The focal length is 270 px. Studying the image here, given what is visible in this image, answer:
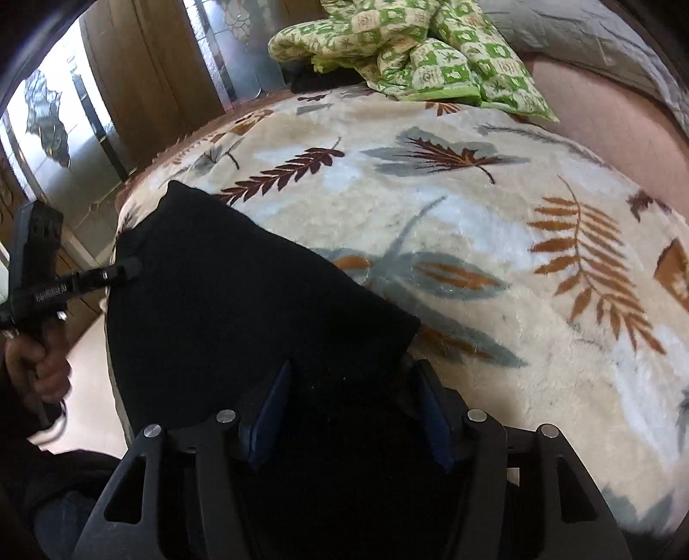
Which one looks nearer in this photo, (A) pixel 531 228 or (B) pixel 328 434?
(B) pixel 328 434

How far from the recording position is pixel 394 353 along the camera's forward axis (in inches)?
4.48

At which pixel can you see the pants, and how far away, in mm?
[241, 302], 121 mm

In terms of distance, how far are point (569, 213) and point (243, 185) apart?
0.34 m

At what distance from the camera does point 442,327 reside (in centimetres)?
13.7

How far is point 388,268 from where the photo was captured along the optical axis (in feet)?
0.52

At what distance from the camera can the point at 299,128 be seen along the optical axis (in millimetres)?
296

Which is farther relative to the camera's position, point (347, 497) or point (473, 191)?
point (473, 191)

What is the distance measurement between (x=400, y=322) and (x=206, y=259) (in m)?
0.11

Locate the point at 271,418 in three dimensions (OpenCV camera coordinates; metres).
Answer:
(-0.027, 0.042, 0.080)

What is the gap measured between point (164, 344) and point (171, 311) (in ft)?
0.07

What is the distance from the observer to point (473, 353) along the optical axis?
0.13 metres

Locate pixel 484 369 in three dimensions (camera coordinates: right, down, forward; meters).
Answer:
(0.070, 0.039, 0.122)

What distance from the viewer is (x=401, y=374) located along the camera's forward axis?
4.61 inches

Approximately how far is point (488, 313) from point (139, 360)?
202 mm

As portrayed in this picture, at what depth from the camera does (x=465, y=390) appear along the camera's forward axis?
11.8 cm

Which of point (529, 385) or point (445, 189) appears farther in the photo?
point (445, 189)

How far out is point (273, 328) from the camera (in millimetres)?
115
